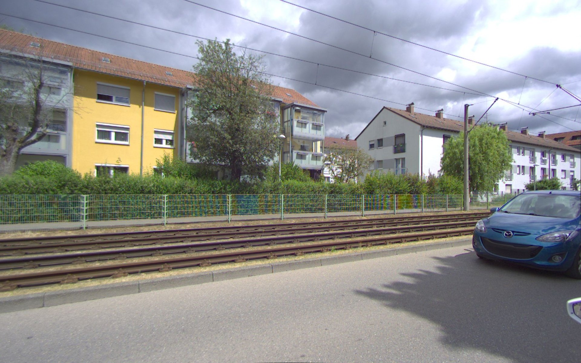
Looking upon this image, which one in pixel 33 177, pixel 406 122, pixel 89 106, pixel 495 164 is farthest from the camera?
pixel 406 122

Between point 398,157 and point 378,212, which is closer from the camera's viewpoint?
point 378,212

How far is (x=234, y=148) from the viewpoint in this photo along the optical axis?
15285mm

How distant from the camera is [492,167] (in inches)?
1215

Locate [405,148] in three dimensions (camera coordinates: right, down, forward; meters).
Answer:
(13.54, -4.07, 35.61)

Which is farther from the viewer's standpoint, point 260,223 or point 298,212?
point 298,212

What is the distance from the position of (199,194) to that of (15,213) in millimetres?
6593

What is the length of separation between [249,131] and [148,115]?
10.7 m

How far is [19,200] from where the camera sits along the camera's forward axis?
431 inches

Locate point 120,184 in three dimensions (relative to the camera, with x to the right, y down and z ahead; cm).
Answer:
(-724, 4, 1254)

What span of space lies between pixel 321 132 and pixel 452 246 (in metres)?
20.4

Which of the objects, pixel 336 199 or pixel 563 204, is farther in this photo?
pixel 336 199

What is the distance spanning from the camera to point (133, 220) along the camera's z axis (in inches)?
449

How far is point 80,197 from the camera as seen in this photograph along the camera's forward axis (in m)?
11.8

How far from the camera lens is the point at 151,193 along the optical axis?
1293 cm

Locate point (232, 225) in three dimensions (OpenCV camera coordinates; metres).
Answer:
(-2.24, 1.51, 11.14)

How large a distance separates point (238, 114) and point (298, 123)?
1157 centimetres

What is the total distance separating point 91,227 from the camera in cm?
1006

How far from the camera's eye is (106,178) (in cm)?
1236

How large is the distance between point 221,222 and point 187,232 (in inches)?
124

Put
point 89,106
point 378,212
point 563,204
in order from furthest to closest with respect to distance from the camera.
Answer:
1. point 89,106
2. point 378,212
3. point 563,204

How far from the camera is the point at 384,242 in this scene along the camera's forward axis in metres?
8.09

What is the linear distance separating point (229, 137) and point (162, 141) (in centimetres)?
971
